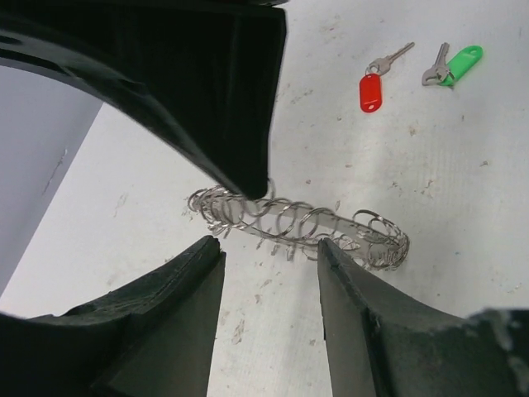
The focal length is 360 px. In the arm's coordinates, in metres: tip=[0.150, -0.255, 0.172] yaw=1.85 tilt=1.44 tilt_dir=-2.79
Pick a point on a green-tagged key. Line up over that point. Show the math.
Green-tagged key: at (468, 57)
Where the gripper would land: (375, 321)
Offset right in the image ~ 0.120 m
Offset up in the image ~ 0.222 m
Image right, in the arm's axes = (cos(yaw), sin(yaw)) = (cos(1.85), sin(1.85)) = (-0.276, 0.961)
Image up, in the arm's axes = (-sin(yaw), cos(yaw)) = (-0.961, -0.276)
Move = offset right * image right + offset up * image up = 0.120 * (-0.276, 0.961) + 0.222 * (-0.961, -0.276) = (-0.246, 0.054) m
Goal = tip + move = (0.150, -0.255) + (-0.246, 0.054) = (-0.096, -0.201) m
Distance to move = sqrt((-0.246)**2 + 0.054**2) = 0.252 m
Lined up already (within 0.02 m)? 0.252 >= 0.02, so no
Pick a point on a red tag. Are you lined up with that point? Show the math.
Red tag: at (370, 82)
Where the gripper would land: (375, 321)
Offset right in the image ~ 0.029 m
Offset up in the image ~ 0.238 m
Image right, in the arm's axes = (cos(yaw), sin(yaw)) = (cos(1.85), sin(1.85)) = (-0.276, 0.961)
Image up, in the arm's axes = (-sin(yaw), cos(yaw)) = (-0.961, -0.276)
Move = offset right * image right + offset up * image up = 0.029 * (-0.276, 0.961) + 0.238 * (-0.961, -0.276) = (-0.237, -0.038) m
Goal = tip + move = (0.150, -0.255) + (-0.237, -0.038) = (-0.087, -0.293) m
Distance to move = sqrt((-0.237)**2 + (-0.038)**2) = 0.240 m
Lined up (within 0.02 m)? 0.240 >= 0.02, so no
